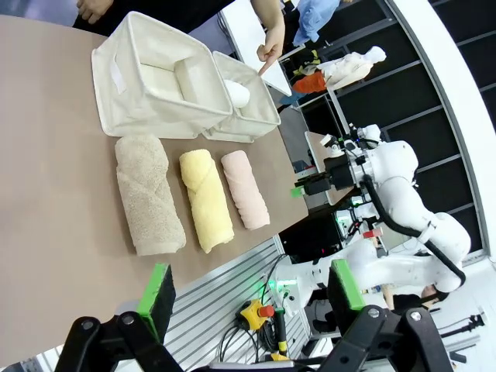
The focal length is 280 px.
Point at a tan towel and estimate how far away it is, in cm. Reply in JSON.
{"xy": [156, 228], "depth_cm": 42.2}
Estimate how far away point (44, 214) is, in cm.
33.7
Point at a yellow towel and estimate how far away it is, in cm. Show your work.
Location: (198, 170)
Edges: (193, 150), (218, 243)
Span in pixels = sqrt((218 - 193)^2 + (243 - 150)^2) = 96 px
Physical span ≈ 20.4 cm
Depth = focal length * physical span / span in pixels = 280 * 20.4 / 96 = 59.5 cm
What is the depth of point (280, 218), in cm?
96.7
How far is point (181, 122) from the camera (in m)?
0.59
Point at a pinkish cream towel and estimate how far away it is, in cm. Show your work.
Location: (246, 197)
Edges: (230, 153), (259, 227)
Span in pixels = sqrt((259 - 230)^2 + (227 - 153)^2) = 79 px
Physical span ≈ 21.3 cm
Depth = focal length * physical span / span in pixels = 280 * 21.3 / 79 = 75.5 cm
